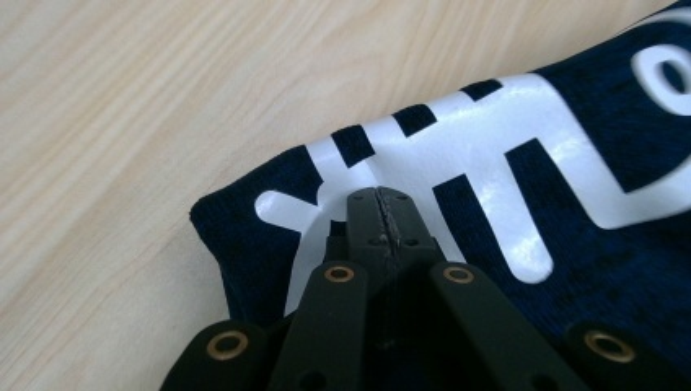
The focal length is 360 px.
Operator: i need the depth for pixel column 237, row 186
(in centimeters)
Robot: 10.3
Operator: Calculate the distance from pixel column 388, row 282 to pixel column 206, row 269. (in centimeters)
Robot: 7.5
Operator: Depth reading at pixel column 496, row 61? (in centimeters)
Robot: 16.3
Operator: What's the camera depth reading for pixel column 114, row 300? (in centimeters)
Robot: 11.9
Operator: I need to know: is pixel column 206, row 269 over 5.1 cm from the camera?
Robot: yes
